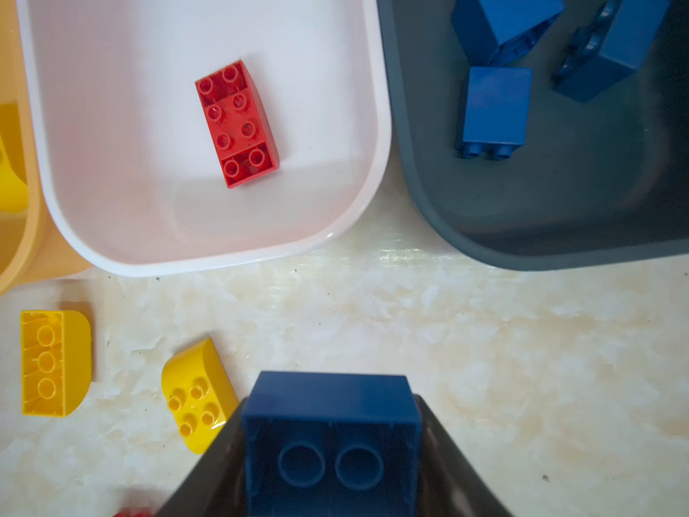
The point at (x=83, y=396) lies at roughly 19.1 centimetres from the camera.
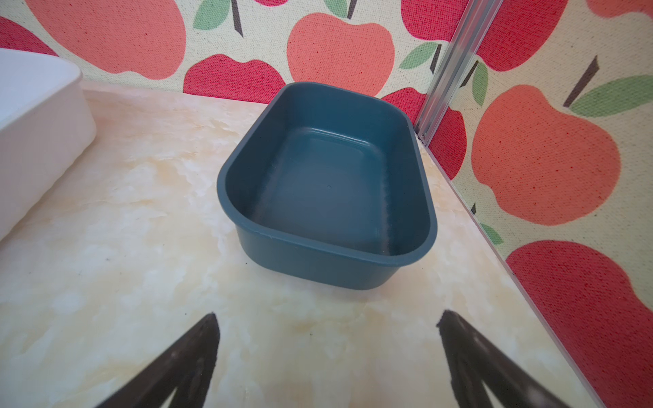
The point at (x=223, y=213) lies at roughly 21.8 centimetres from the camera.
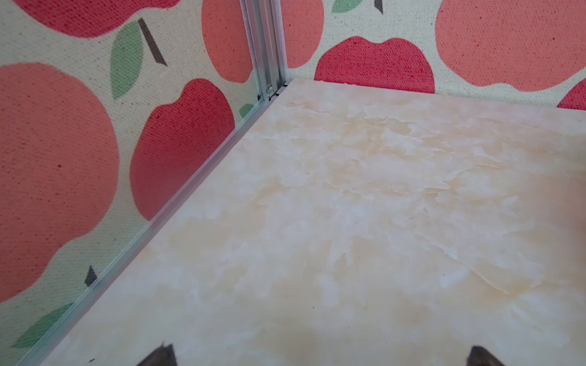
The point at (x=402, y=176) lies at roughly 28.0 centimetres from the camera.
